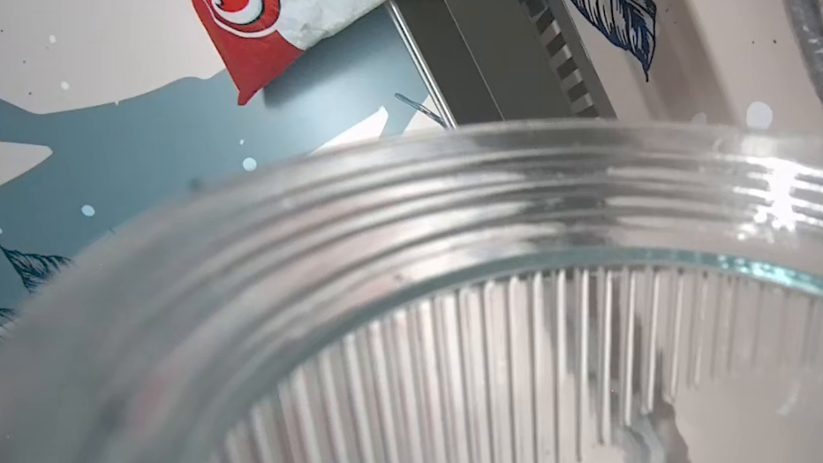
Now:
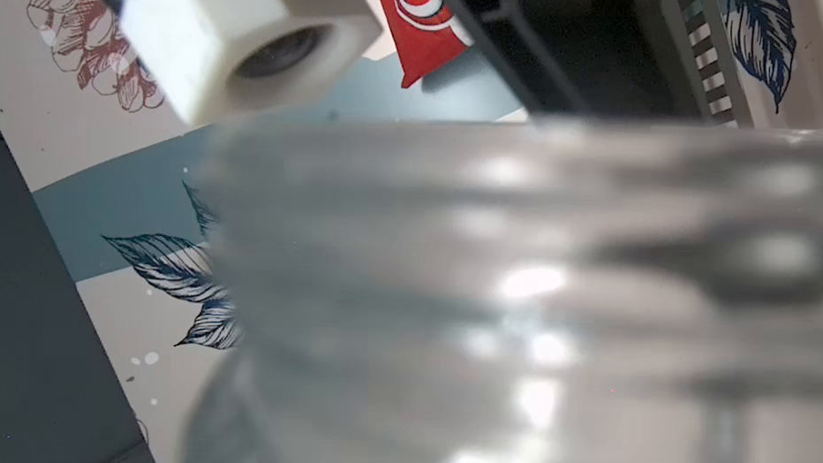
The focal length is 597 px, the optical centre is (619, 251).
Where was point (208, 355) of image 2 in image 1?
hidden
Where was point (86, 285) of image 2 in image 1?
out of view
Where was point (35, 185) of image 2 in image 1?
out of view
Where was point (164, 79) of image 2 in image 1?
moved
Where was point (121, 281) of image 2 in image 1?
out of view
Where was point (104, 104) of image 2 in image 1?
out of view
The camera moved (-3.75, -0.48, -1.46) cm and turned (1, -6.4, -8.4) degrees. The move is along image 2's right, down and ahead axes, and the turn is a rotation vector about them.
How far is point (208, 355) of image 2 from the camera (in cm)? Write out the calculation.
Match in image 1: hidden, so can't triangulate
Depth by eye ≈ 57.5 cm
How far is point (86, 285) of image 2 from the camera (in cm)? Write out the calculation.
Match in image 1: out of view, so can't triangulate
Depth by eye ≈ 57.2 cm
